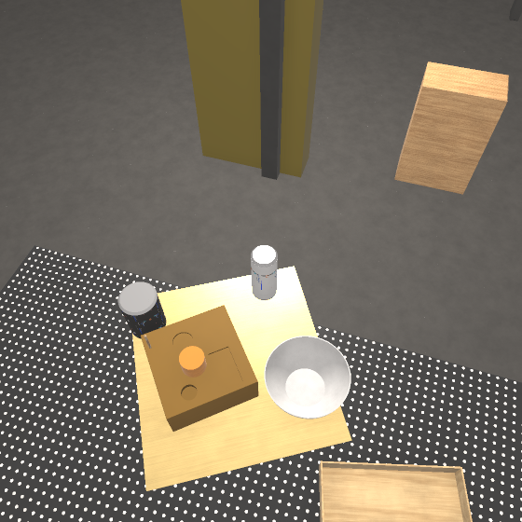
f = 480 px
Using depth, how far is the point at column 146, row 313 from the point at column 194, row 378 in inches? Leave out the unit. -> 6.0
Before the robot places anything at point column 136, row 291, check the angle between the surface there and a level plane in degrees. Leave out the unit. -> 0
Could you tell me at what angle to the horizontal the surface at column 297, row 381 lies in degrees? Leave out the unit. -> 0
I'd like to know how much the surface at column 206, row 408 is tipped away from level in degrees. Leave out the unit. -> 90
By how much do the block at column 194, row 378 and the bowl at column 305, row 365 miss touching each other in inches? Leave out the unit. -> 0.5
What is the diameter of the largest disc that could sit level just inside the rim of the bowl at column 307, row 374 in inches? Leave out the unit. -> 6.0
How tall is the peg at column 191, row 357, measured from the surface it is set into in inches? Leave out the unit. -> 1.3
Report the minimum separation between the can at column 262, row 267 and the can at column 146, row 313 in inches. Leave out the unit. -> 7.5
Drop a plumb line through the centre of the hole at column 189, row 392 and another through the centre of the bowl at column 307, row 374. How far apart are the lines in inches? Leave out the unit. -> 8.4
